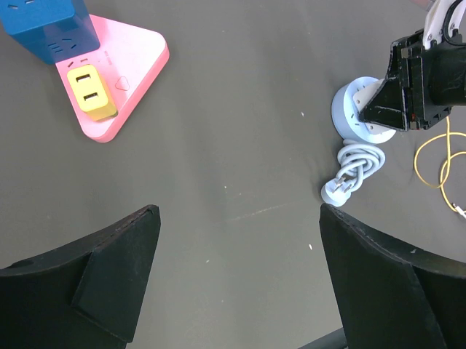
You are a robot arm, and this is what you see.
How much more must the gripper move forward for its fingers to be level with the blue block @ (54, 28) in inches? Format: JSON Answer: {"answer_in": 6.8}
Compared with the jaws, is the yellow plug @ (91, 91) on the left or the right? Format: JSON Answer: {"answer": "left"}
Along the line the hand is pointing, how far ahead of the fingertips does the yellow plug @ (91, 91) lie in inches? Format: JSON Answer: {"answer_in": 5.4}
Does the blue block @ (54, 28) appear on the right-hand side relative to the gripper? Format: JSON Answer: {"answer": false}
